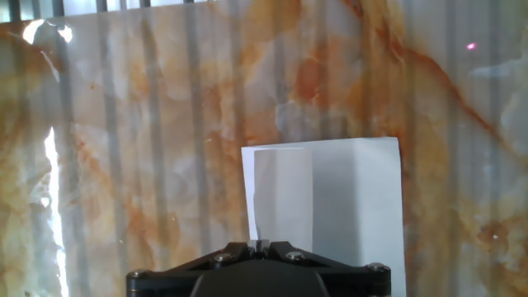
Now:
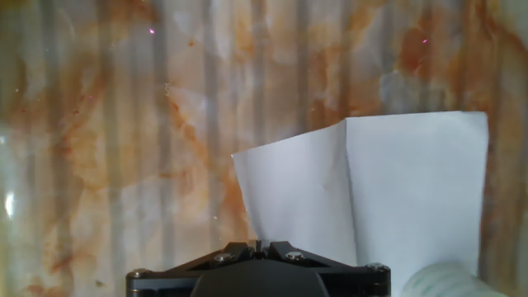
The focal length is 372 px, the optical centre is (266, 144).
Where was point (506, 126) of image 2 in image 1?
[424, 151]
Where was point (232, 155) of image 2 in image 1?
[134, 184]
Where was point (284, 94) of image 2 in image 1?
[180, 127]
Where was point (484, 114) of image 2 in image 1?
[395, 139]
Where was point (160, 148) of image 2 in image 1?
[70, 179]
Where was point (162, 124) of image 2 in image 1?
[71, 157]
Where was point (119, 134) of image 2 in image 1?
[36, 167]
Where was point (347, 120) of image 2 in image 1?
[245, 149]
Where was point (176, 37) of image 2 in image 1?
[79, 82]
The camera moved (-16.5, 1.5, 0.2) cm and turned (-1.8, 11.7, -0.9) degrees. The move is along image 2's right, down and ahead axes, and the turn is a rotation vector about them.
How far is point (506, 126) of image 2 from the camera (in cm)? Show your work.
In image 1: (424, 151)
Lens distortion: small
Without the rotation = (424, 151) rotated by (1.8, -11.7, 0.9) degrees = (340, 141)
Shift in x = 340 - 506 = -166 px
Pixels from centre = 340 - 266 = 74 px
Depth = (focal length * move right - pixels from centre * move ahead) / shift = (372 * (-16.5) - 74 * 0.2) / (-166) = (-6138 - 14.8) / (-166) = -6152.8 / (-166) = 37.1 cm
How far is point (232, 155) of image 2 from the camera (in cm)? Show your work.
In image 1: (134, 184)
Lens distortion: small
Without the rotation = (134, 184) rotated by (1.8, -11.7, 0.9) degrees = (40, 173)
Shift in x = 40 - 232 = -192 px
Pixels from centre = 40 - 266 = -226 px
Depth = (focal length * move right - pixels from centre * move ahead) / shift = (372 * (-16.5) - (-226) * 0.2) / (-192) = (-6138 - (-45.2)) / (-192) = -6092.8 / (-192) = 31.7 cm
